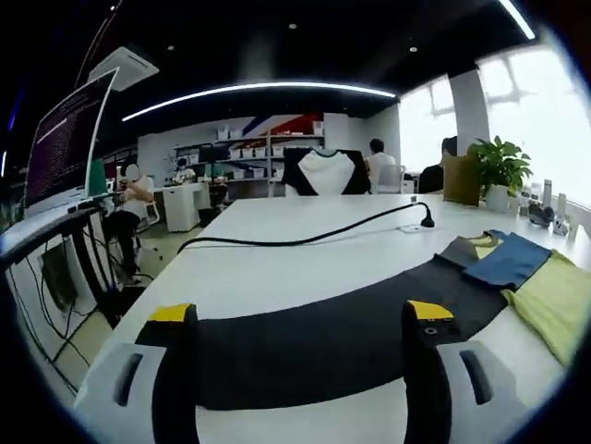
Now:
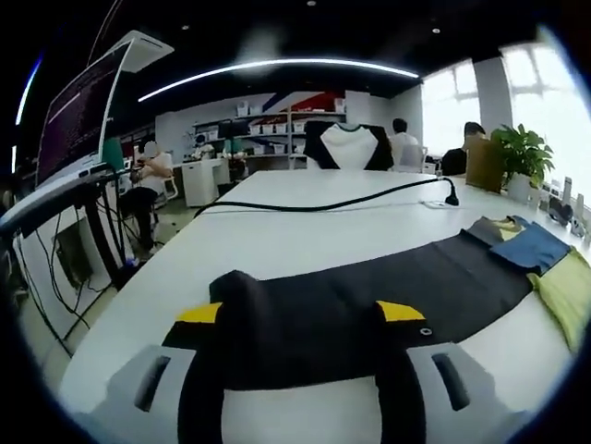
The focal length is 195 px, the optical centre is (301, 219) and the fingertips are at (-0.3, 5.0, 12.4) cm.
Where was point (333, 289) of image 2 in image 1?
[310, 323]
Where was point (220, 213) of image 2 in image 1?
[203, 248]
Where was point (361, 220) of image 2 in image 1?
[339, 251]
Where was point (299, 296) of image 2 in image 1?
[280, 330]
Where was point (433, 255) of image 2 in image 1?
[406, 284]
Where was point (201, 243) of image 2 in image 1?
[186, 280]
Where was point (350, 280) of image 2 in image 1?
[326, 315]
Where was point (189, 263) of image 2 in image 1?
[177, 300]
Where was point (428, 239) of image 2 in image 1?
[402, 267]
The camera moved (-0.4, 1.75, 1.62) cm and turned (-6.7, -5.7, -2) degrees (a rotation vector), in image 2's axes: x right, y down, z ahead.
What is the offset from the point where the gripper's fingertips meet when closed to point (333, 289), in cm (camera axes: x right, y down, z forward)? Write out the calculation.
In image 1: (310, 323)
Lens distortion: small
Corrected for the turn = (310, 323) rotated by (6.7, 5.7, 2) degrees = (326, 297)
Parallax in y = 297 - 289 = 8 px, too small to triangulate
Depth by eye ~ 13.8 cm
Right of the camera ~ 2.4 cm
Down from the camera ~ 5.3 cm
From the fingertips = (right, down, depth) - fingertips = (2.4, 5.3, 13.8) - (-0.3, 5.0, 12.4) = (2.7, 0.3, 1.4) cm
Between the fingers? maybe
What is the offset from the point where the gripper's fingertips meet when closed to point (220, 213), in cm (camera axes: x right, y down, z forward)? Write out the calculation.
In image 1: (203, 248)
Lens distortion: small
Corrected for the turn = (203, 248) rotated by (6.7, 5.7, 2) degrees = (226, 221)
Parallax in y = 221 - 213 = 8 px, too small to triangulate
Depth by eye ~ 31.5 cm
Right of the camera ~ -14.1 cm
Down from the camera ~ -1.1 cm
From the fingertips = (right, down, depth) - fingertips = (-14.1, -1.1, 31.5) - (-0.3, 5.0, 12.4) = (-13.8, -6.1, 19.1) cm
Between the fingers? no
